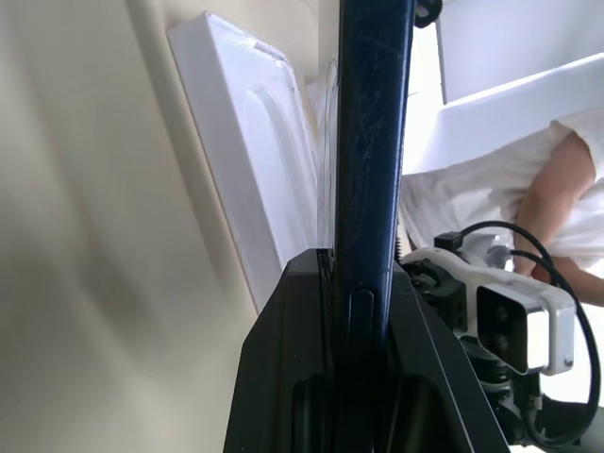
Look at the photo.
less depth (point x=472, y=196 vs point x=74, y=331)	Point x=74, y=331.
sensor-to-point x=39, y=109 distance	0.11 metres.
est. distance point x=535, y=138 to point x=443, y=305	0.85 metres.
